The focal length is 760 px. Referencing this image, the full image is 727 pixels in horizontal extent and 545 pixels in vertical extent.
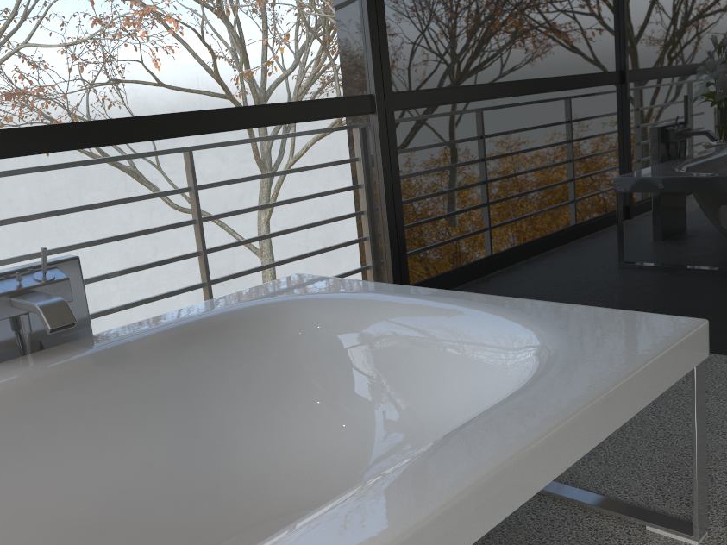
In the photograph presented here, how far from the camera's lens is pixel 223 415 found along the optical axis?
2.06m

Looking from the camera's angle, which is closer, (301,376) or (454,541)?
(454,541)

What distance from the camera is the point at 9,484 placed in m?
1.67

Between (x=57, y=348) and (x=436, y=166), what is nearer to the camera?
(x=57, y=348)

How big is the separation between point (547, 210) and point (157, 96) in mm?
2474

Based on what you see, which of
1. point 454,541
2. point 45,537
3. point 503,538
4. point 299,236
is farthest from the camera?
point 299,236

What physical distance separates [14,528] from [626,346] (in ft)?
4.44

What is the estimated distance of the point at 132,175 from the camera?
55.2 ft

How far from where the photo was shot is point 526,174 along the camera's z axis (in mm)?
3243

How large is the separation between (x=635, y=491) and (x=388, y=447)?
2.08ft

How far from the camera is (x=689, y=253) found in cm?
286

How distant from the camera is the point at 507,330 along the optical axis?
181cm

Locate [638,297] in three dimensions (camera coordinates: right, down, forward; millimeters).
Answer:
(1072, 95, 3032)

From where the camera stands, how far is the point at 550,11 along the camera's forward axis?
3.01m

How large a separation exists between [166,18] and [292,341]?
12.5m

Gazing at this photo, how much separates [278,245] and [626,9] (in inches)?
111

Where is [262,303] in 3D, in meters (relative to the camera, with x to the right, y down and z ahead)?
(-0.30, 0.09, 2.23)

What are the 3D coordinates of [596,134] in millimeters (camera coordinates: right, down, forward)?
(902, -534, 2996)

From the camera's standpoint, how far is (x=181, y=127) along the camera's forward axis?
288 cm

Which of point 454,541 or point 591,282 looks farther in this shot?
point 591,282

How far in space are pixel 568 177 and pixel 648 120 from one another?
1.28ft

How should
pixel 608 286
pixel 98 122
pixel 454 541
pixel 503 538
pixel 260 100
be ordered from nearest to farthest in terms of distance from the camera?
pixel 454 541, pixel 503 538, pixel 98 122, pixel 608 286, pixel 260 100

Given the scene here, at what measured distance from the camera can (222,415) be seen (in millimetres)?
2057
